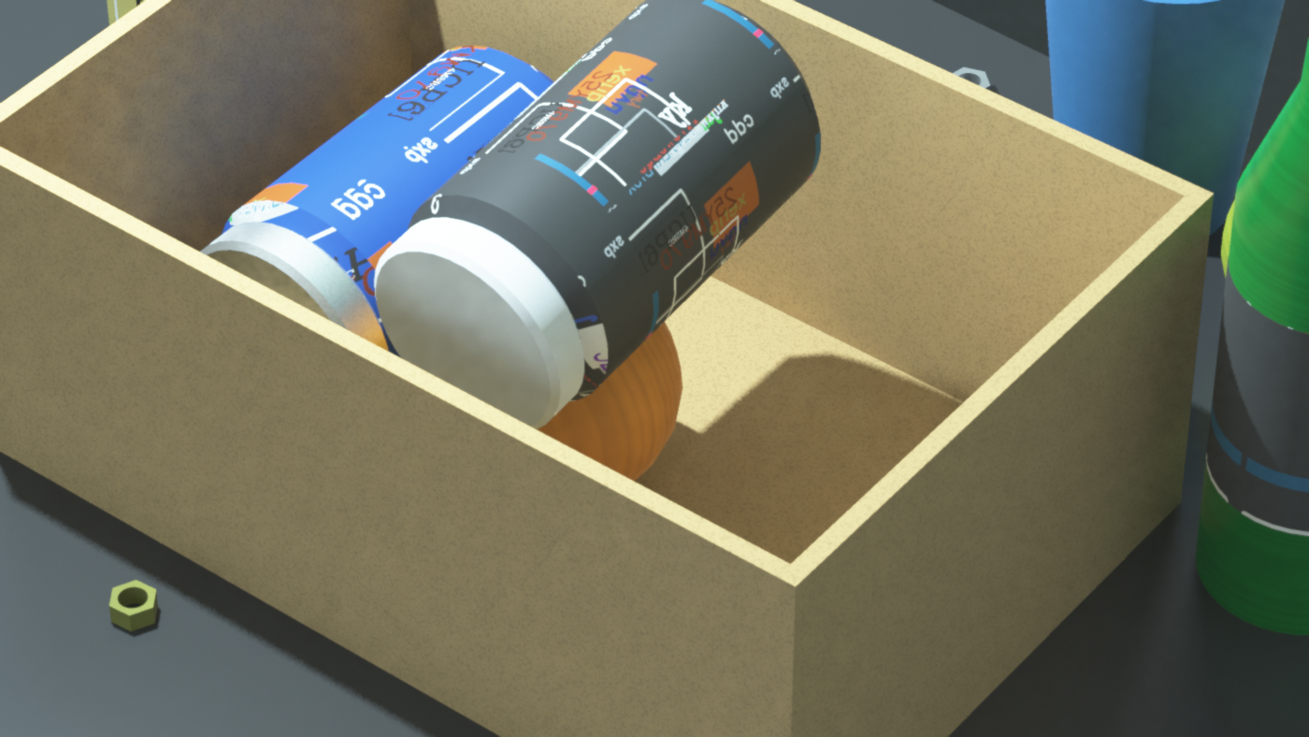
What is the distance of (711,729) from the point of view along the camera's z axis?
123.1 centimetres

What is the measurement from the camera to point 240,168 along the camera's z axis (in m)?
1.426

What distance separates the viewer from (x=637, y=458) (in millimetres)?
1335

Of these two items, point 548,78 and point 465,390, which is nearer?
point 465,390

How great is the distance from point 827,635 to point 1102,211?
18.2cm

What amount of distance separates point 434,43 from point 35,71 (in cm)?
14.8

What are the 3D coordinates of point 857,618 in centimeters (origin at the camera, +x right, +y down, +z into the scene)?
(5.4, 6.6, 121.3)

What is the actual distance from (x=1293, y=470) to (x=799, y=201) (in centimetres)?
19.2

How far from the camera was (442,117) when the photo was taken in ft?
4.530

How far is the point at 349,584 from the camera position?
1.305m

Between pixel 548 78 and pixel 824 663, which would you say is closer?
pixel 824 663

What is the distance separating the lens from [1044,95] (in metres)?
1.518

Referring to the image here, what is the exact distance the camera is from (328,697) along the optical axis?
1.310 m

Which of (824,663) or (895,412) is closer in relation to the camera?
(824,663)

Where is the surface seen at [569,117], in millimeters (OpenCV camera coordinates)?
(-24, -70, 1276)

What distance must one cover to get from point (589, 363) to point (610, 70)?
0.286 feet

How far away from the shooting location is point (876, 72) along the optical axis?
4.408ft

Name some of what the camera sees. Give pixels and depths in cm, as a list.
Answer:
- jar (600, 209): 125.7 cm
